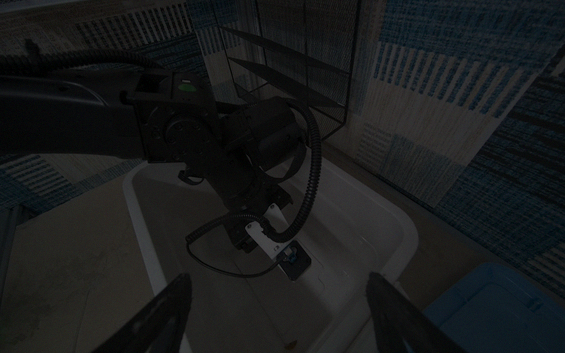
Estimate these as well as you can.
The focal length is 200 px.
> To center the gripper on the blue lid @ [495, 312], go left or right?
Right
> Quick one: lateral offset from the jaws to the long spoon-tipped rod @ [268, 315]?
Left by 1.4 centimetres
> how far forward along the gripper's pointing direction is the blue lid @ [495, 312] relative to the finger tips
Roughly 10.5 centimetres
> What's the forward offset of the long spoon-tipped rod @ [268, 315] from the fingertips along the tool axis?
Roughly 12.0 centimetres
